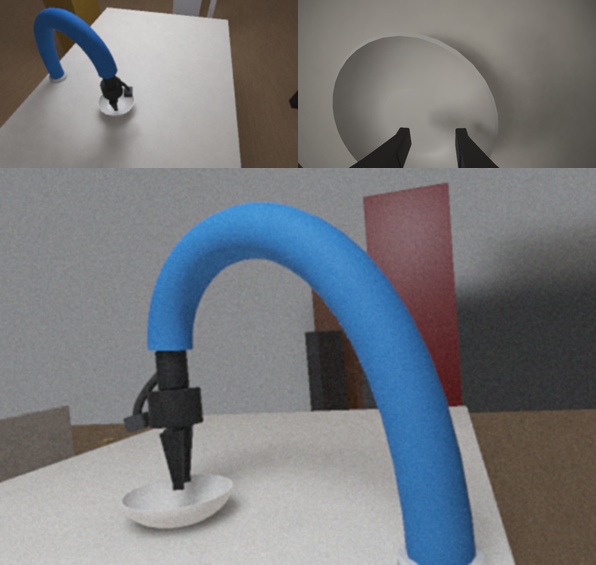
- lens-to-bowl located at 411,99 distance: 5 inches
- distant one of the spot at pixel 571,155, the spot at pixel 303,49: the spot at pixel 571,155
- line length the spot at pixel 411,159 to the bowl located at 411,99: 3 inches
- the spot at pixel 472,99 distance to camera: 4 inches
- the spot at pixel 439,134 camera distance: 5 inches
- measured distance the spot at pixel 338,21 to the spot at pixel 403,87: 5 inches
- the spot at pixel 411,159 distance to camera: 6 inches
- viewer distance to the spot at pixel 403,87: 5 inches
